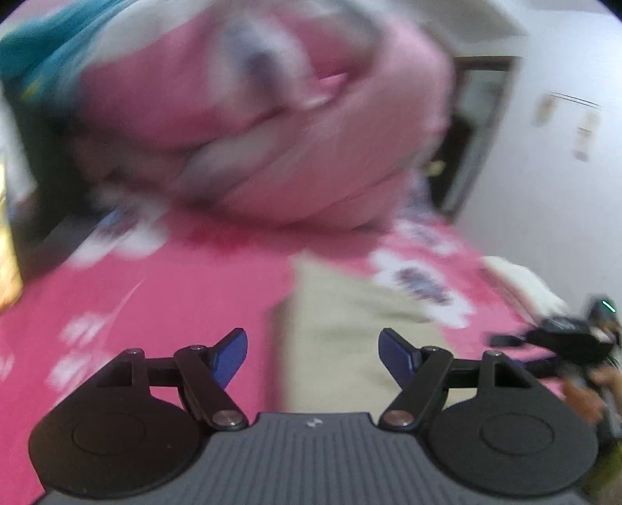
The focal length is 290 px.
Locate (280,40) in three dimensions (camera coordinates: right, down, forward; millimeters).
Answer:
(-42, -296, 296)

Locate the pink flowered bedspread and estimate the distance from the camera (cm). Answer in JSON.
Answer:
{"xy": [136, 303], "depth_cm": 27.5}

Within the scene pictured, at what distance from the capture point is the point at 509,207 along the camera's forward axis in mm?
1641

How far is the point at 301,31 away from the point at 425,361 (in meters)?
0.42

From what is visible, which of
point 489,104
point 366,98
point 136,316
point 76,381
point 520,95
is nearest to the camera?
point 76,381

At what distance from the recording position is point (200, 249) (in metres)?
0.42

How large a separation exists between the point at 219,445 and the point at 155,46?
1.580ft

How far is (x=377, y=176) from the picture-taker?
494mm

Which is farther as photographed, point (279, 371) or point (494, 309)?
point (494, 309)

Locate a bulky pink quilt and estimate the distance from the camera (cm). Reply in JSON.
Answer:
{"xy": [272, 128], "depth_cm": 40.5}

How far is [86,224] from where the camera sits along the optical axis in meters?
0.32

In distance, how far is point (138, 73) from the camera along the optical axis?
1.004ft

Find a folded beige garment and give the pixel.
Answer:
(338, 334)

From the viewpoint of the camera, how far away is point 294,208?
19.62 inches

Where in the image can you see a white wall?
(564, 175)

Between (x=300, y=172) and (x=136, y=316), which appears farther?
(x=300, y=172)

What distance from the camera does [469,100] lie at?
2330 mm

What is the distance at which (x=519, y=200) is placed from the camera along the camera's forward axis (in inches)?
61.35

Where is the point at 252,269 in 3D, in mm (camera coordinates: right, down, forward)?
(-89, 7, 425)

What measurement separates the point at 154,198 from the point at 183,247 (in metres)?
0.17

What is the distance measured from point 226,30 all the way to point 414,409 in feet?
1.51
